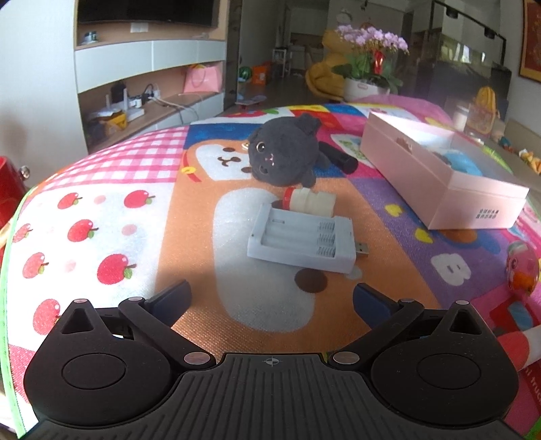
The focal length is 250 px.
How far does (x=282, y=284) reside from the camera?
0.543ft

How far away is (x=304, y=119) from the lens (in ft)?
0.76

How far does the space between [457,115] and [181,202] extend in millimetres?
1094

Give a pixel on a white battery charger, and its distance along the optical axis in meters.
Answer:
(300, 238), 0.188 meters

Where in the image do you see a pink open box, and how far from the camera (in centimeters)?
(439, 175), 20.3 centimeters

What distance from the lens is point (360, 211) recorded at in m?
0.24

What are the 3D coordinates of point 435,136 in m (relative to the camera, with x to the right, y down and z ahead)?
(0.285, -0.151, 0.356)

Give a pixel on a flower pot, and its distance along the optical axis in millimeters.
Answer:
[368, 67], 1076 millimeters

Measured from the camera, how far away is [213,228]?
8.05 inches

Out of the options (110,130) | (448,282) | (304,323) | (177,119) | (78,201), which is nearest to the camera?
(304,323)

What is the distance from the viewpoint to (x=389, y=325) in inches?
2.96

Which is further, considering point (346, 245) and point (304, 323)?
point (346, 245)

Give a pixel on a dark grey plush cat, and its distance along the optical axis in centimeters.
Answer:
(283, 153), 22.0 centimeters

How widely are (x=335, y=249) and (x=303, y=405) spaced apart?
134 millimetres

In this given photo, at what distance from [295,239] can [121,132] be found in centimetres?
134.5

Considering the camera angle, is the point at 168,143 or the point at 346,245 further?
the point at 168,143

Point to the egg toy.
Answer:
(521, 269)

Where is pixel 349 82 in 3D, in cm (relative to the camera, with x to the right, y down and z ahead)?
(41.3, -75.0, 116.0)

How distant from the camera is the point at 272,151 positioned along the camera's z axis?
0.729 ft

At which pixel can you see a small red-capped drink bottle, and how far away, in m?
[312,200], 0.210 m

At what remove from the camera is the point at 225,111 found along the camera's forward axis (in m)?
2.29

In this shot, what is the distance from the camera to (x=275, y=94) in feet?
10.22
